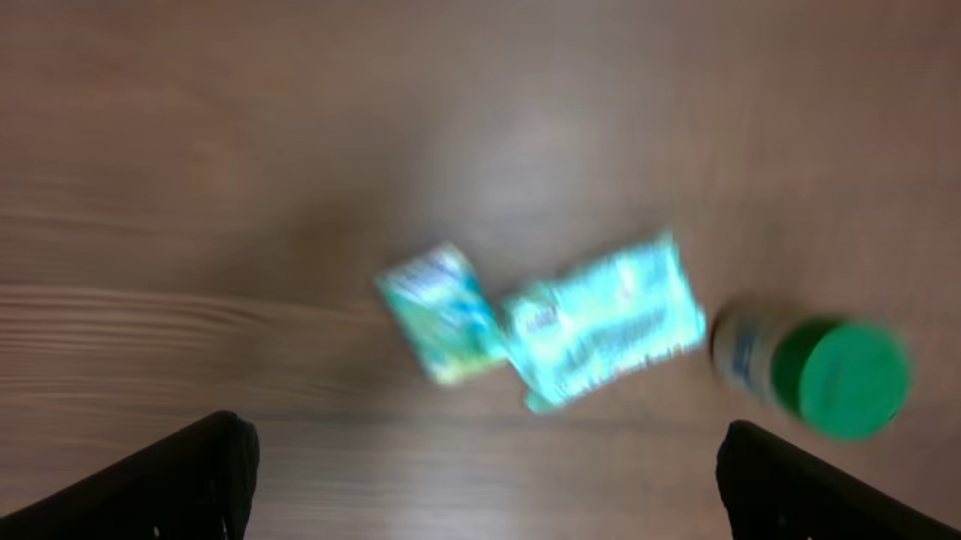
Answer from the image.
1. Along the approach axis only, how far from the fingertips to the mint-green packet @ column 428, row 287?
~7.1 inches
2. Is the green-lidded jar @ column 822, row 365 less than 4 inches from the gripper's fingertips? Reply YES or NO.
NO
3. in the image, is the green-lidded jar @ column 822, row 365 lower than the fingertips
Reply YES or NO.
NO
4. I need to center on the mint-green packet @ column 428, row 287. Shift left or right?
left
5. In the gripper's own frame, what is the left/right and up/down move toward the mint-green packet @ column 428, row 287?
left: 1.2 inches and down: 2.4 inches
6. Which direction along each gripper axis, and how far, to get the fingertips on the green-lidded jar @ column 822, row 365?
right: 7.2 inches, down: 3.4 inches and forward: 5.5 inches
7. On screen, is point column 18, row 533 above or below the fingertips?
below
